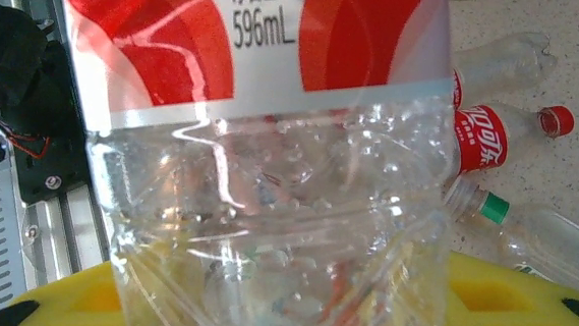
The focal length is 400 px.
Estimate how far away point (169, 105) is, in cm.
6.3
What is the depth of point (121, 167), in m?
0.067
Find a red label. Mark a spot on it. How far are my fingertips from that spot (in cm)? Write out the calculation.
Where the fingertips would meet: pixel (297, 258), depth ≈ 9.3 cm
Red label: pixel (480, 133), depth ≈ 35.9 cm
Forward = object depth - fingertip depth = 35.9 - 9.3 = 26.6 cm
Right of the fingertips ≈ 17.0 cm
Down from the fingertips ≈ -1.3 cm
Total distance = √(forward² + right² + down²) = √(26.6² + 17.0² + (-1.3)²) = 31.6 cm
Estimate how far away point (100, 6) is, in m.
0.063
